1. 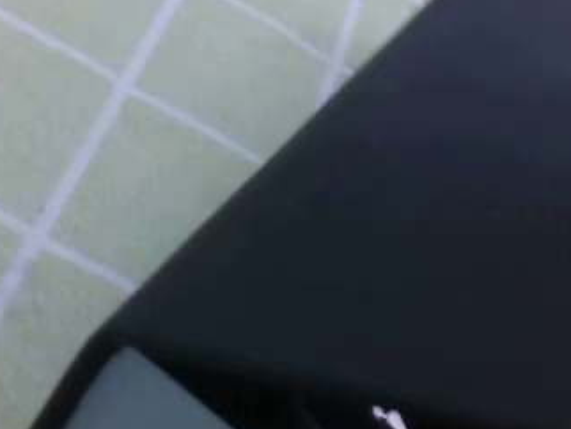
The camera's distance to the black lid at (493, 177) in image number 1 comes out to 13.9 centimetres.
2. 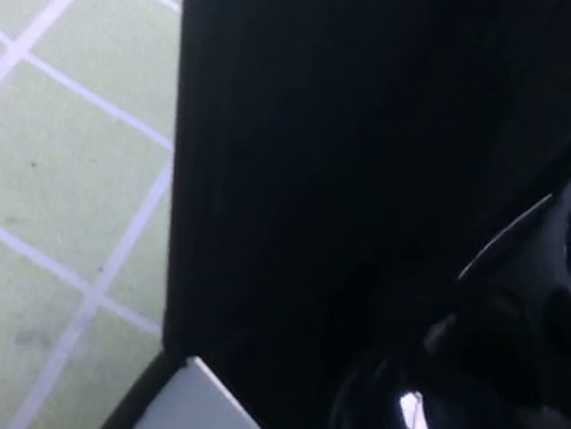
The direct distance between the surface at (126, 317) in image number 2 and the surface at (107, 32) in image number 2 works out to 7.9 centimetres.
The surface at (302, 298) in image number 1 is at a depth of 11.8 centimetres.
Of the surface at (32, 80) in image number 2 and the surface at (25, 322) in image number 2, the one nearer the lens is the surface at (25, 322) in image number 2.
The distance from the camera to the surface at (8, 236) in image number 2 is 18.7 centimetres.
